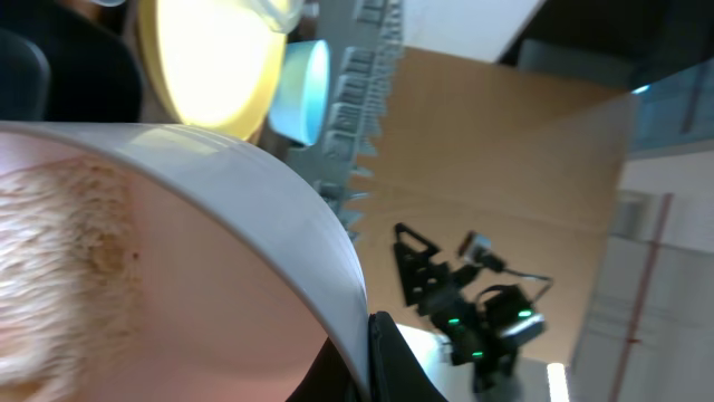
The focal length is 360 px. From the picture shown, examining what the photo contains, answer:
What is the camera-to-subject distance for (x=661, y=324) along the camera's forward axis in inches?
91.80

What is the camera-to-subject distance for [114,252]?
0.12 meters

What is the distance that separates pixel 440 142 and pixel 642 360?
2414mm

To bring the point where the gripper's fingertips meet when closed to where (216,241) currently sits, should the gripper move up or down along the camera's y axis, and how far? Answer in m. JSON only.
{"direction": "up", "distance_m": 0.020}

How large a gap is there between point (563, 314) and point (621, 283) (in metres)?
1.65

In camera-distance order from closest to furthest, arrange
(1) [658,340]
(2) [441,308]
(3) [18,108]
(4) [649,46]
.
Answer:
(3) [18,108] < (2) [441,308] < (4) [649,46] < (1) [658,340]

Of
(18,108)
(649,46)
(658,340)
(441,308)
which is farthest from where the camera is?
(658,340)

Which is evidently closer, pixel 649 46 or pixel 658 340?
pixel 649 46

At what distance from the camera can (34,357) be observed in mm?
106

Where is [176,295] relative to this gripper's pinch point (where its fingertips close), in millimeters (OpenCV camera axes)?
(-65, 0, 34)

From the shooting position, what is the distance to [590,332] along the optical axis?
2392 mm

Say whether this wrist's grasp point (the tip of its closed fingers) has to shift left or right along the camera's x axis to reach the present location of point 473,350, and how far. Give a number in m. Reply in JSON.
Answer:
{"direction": "right", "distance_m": 0.156}

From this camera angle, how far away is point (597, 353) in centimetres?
239.9

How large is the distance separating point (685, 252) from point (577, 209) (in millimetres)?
1880

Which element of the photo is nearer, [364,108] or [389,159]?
[364,108]

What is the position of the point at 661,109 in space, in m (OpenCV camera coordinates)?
(1.709, -0.520, 2.033)

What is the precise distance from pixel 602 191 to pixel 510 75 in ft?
1.46

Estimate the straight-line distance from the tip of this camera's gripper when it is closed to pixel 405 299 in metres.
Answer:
0.36

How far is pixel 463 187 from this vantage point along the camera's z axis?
108.0 cm

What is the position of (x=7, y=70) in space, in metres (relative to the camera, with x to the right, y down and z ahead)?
(-0.147, -0.054, 0.150)

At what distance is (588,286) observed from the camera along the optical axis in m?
1.10

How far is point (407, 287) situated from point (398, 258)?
1.45 inches

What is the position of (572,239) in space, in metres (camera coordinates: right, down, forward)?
(0.646, 0.114, 1.091)

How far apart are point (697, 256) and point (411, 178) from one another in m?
2.35

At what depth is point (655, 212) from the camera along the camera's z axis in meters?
2.30

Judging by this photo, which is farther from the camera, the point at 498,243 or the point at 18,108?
the point at 498,243

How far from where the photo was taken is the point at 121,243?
0.391 feet
